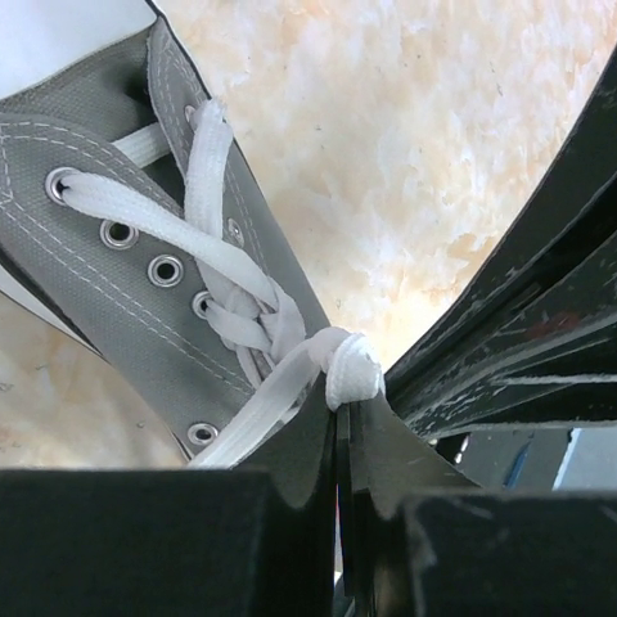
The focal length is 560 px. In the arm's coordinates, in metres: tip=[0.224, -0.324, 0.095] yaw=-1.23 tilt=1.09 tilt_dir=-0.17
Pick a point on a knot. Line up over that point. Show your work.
Knot: pixel (262, 321)
Where the gripper would land: (198, 362)
Gap right in the picture ~ -0.016 m, ignoring height (the point only appears right of the landing spot because of the viewpoint)
Gap up in the picture ~ 0.015 m
Picture right, in the arm's axes = (cos(yaw), sin(yaw)) = (cos(-1.23), sin(-1.23)) = (0.334, -0.942)
Picture up, in the arm's axes = (-sin(yaw), cos(yaw)) = (0.942, 0.334)
Move = gap right * picture right + gap up * picture up = -0.016 * (0.334, -0.942) + 0.015 * (0.942, 0.334) = (0.009, 0.020) m
Goal = tip + move = (0.224, -0.324) + (0.009, 0.020) = (0.233, -0.304) m
Length of the move = sqrt(0.009**2 + 0.020**2) = 0.022 m
Lined up before the move (within 0.02 m)? 0.022 >= 0.02, so no
